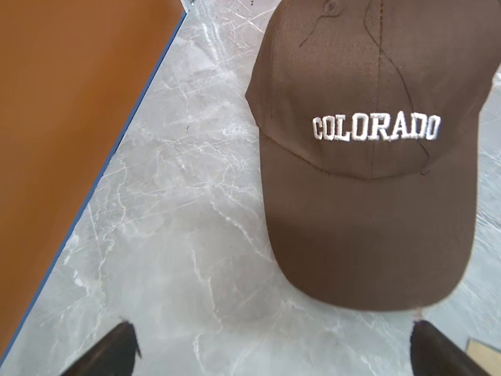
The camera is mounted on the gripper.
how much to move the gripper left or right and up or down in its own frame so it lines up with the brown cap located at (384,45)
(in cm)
Shift 5.7 centimetres to the right and 7.8 centimetres up.
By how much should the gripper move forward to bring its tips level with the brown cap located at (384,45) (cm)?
The brown cap located at (384,45): 9.9 centimetres.
